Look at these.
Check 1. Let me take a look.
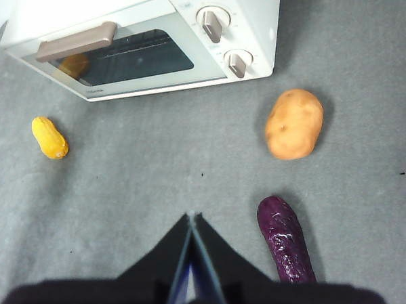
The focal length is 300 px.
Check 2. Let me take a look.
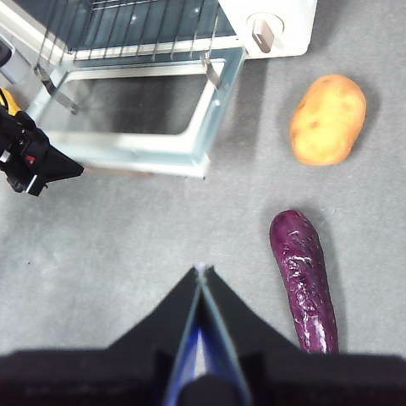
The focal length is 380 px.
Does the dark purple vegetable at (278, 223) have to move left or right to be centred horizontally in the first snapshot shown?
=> left
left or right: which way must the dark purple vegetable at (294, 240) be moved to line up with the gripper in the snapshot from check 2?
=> left
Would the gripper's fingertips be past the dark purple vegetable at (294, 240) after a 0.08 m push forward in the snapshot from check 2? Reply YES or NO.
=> NO
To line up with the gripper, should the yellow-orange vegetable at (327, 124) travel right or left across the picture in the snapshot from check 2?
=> left
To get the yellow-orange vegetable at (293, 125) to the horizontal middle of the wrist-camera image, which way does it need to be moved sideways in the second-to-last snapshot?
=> left
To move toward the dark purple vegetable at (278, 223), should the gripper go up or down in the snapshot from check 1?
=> down
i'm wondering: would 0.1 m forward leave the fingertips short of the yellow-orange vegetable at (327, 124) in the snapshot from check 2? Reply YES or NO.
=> YES
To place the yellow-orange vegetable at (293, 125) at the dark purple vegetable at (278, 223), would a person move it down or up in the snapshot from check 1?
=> down
